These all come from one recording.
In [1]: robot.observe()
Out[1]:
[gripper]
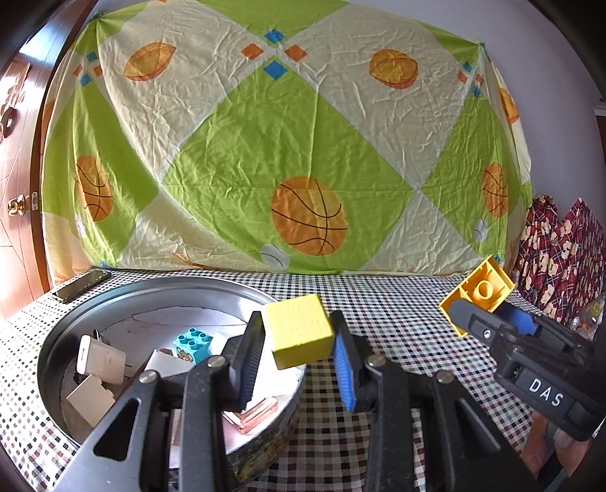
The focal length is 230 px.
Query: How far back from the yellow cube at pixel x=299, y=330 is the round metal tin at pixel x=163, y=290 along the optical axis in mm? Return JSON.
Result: {"value_mm": 187}
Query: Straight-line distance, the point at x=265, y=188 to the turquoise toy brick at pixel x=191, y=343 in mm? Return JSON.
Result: {"value_mm": 315}
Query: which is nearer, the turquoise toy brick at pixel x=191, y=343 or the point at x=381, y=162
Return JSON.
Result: {"value": "turquoise toy brick at pixel x=191, y=343"}
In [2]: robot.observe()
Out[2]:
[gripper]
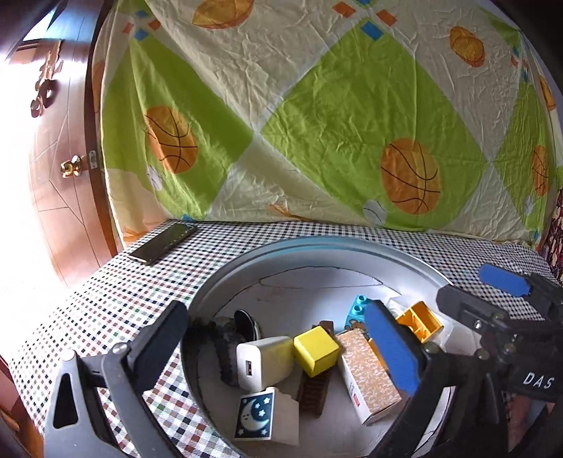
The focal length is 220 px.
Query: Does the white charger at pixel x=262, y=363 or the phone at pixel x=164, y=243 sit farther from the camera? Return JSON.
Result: {"value": "phone"}
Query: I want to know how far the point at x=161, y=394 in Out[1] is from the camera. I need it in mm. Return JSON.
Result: {"value_mm": 60}
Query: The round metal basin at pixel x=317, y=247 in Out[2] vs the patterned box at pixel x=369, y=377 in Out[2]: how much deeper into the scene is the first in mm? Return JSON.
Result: {"value_mm": 157}
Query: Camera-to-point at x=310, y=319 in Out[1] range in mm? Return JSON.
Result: {"value_mm": 102}
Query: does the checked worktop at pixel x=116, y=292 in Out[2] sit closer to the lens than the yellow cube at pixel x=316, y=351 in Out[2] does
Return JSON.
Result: {"value": false}
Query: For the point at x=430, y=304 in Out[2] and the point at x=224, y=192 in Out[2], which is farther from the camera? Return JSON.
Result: {"value": "point at x=224, y=192 in Out[2]"}
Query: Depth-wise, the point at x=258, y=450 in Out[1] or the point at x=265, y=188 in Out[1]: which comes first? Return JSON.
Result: {"value": "point at x=258, y=450 in Out[1]"}
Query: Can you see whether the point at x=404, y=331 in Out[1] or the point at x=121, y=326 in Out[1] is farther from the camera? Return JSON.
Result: {"value": "point at x=404, y=331 in Out[1]"}
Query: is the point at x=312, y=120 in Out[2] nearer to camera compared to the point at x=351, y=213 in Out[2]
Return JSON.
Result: {"value": true}
